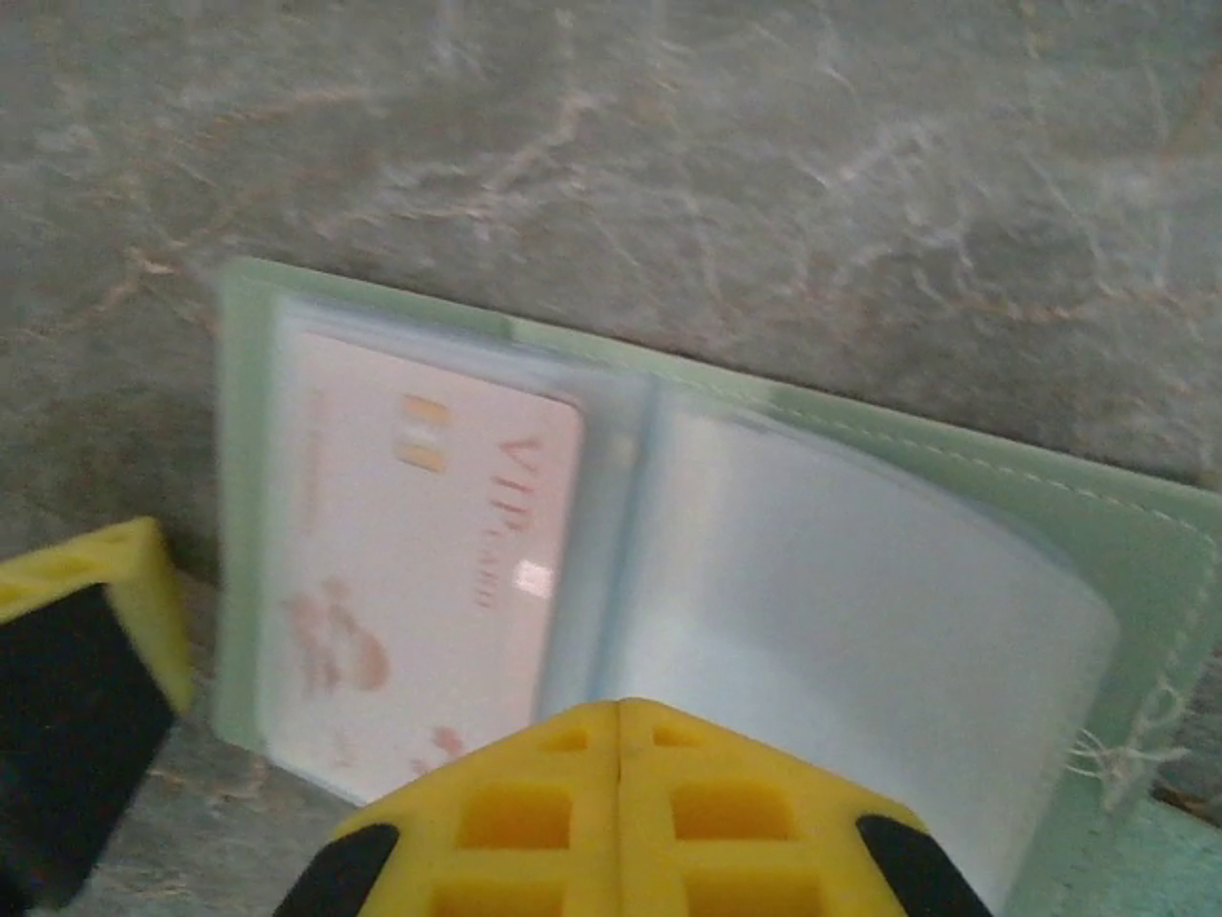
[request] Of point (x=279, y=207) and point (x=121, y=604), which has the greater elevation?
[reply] point (x=121, y=604)
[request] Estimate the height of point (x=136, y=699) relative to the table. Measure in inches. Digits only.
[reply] 1.1
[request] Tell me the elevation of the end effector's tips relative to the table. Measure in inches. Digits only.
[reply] 1.2
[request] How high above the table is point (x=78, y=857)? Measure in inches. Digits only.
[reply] 1.6
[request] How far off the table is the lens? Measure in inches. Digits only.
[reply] 4.3
